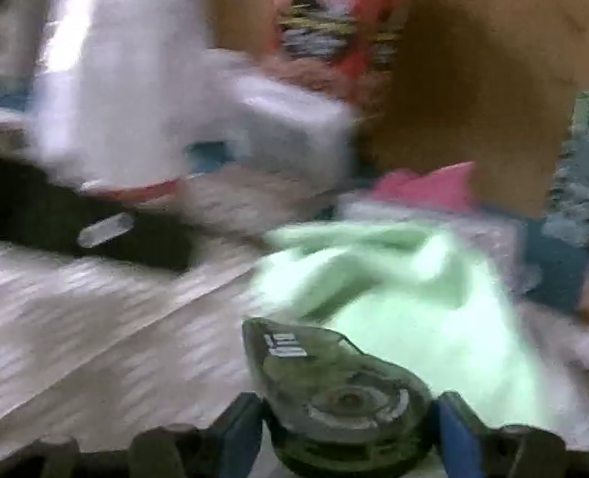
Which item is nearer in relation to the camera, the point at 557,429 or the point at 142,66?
the point at 557,429

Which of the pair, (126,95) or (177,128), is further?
(177,128)

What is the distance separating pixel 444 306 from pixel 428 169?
332mm

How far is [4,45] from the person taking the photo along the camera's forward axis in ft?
1.82

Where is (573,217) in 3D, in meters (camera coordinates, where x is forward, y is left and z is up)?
(0.390, -0.213, 0.019)

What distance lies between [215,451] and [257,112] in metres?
0.30

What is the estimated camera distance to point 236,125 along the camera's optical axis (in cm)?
39.6

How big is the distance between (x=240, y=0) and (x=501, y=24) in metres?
0.29

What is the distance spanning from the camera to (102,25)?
0.25 m

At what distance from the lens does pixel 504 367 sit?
174 millimetres

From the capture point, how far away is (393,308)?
0.22 meters

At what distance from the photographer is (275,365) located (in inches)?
5.46

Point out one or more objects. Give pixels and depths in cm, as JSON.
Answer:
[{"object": "light green cloth", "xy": [406, 287], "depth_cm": 22.0}, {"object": "pink cloth", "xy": [428, 183], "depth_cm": 29.1}, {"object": "dark green tape dispenser", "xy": [339, 384], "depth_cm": 13.0}, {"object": "red packet", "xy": [339, 11], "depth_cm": 40.3}]

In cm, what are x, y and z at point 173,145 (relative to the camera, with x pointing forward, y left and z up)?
(29.7, 6.6, 5.1)

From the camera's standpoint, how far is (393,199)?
0.874 feet

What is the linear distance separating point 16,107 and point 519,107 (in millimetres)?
488

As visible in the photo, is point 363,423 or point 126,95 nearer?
point 363,423

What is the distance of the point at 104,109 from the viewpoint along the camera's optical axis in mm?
267
